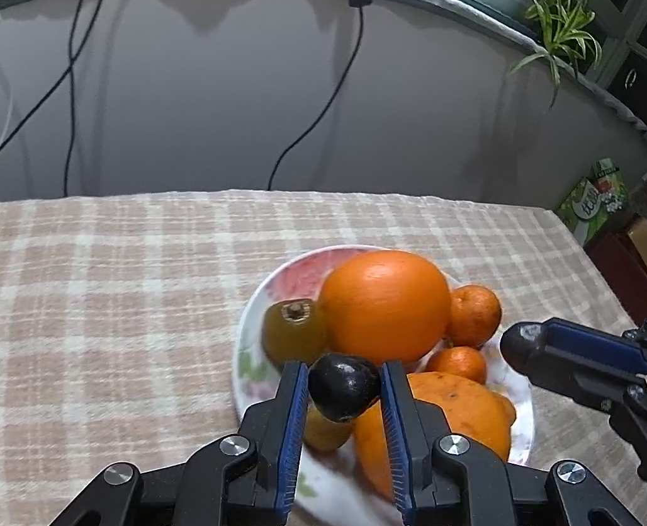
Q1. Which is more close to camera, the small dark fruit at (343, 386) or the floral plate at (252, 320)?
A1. small dark fruit

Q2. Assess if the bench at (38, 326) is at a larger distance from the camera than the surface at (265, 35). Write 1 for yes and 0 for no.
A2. 0

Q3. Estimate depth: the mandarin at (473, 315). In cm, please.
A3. 21.0

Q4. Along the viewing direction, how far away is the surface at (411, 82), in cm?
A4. 44.1

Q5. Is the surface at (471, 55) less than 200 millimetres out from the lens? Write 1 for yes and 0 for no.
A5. 0

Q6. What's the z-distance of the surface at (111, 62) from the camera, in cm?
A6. 29.9

